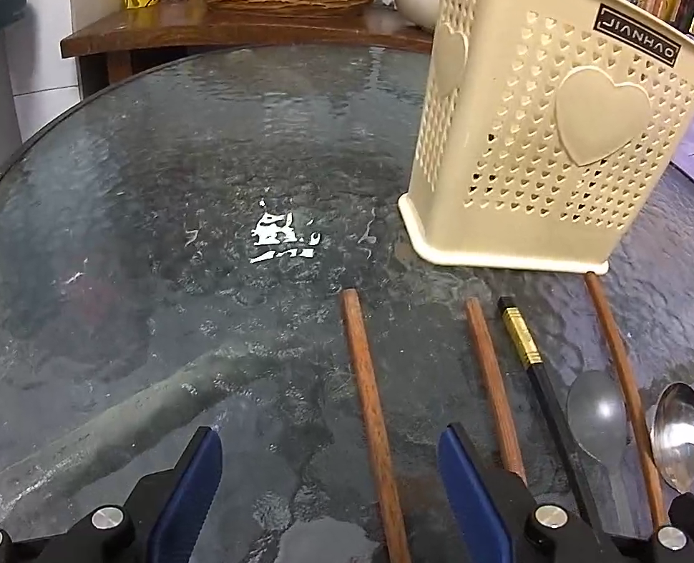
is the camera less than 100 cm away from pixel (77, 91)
Yep.
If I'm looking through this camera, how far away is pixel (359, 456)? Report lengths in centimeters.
About 14.6 cm.
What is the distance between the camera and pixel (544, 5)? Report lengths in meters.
About 0.130 m.
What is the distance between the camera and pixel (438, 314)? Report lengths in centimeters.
About 20.2 cm.
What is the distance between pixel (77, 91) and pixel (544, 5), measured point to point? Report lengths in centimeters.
About 87.8 cm.
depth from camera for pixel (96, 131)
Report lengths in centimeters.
About 30.3 cm.
